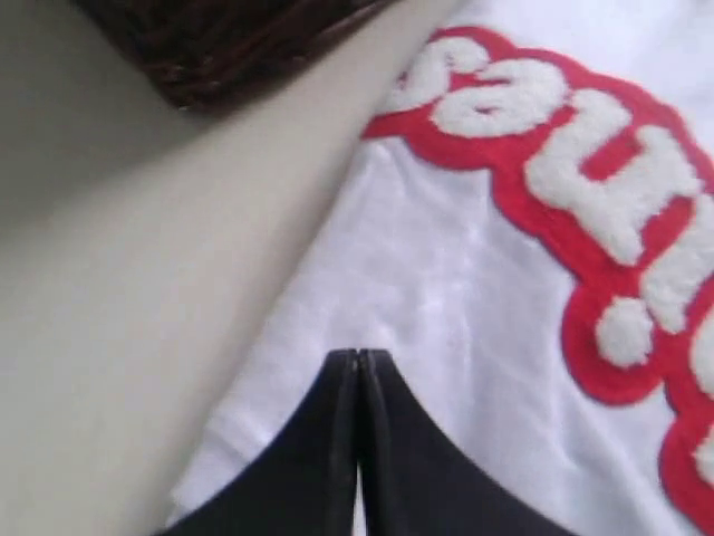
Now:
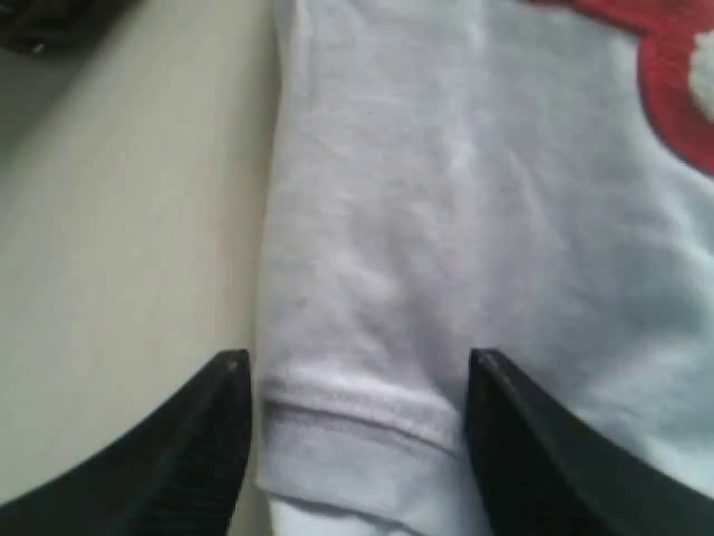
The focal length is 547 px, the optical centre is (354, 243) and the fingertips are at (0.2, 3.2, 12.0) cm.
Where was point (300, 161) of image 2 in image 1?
[320, 265]
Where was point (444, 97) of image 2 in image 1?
[434, 262]
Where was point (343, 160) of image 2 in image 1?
[347, 276]
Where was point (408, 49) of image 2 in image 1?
[424, 222]
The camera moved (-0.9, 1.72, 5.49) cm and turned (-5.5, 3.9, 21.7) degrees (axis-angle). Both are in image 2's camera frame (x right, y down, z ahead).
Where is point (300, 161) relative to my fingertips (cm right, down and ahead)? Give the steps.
Same point in image 1: (320, 265)
Lens distortion: small
Corrected for the turn = (320, 265) rotated by (5.5, -3.9, -21.7) degrees = (284, 232)
Disparity in y = 232 - 161 = 71 px
Pixels from centre = 232 - 243 = -11 px
Depth = (focal length × move down - pixels from centre × move ahead) / disparity = (547 × 1.72 - (-11) × 5.49) / 71 = (940.84 - (-60.39)) / 71 = 1001.23 / 71 = 14.1 cm
Right of the camera = (x - centre x) × depth / focal length = (300 - 354) × 14.1 / 547 = -1.4 cm
Down from the camera = (y - centre y) × depth / focal length = (161 - 243) × 14.1 / 547 = -2.1 cm
Offset = (right, down, depth) - fingertips = (-1.4, -2.1, 14.1) - (0.2, 3.2, 12.0) = (-1.6, -5.3, 2.1) cm
Between the fingers? no
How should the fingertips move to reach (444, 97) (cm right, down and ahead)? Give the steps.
Same point in image 1: (434, 262)
Lens distortion: small
Corrected for the turn = (434, 262) rotated by (5.5, -3.9, -21.7) degrees = (389, 187)
Disparity in y = 187 - 97 = 90 px
Pixels from centre = 187 - 243 = -56 px
Depth = (focal length × move down - pixels from centre × move ahead) / disparity = (547 × 1.72 - (-56) × 5.49) / 90 = (940.84 - (-307.44)) / 90 = 1248.28 / 90 = 13.9 cm
Right of the camera = (x - centre x) × depth / focal length = (444 - 354) × 13.9 / 547 = 2.3 cm
Down from the camera = (y - centre y) × depth / focal length = (97 - 243) × 13.9 / 547 = -3.7 cm
Offset = (right, down, depth) - fingertips = (2.3, -3.7, 13.9) - (0.2, 3.2, 12.0) = (2.1, -6.9, 1.9) cm
Between the fingers? no
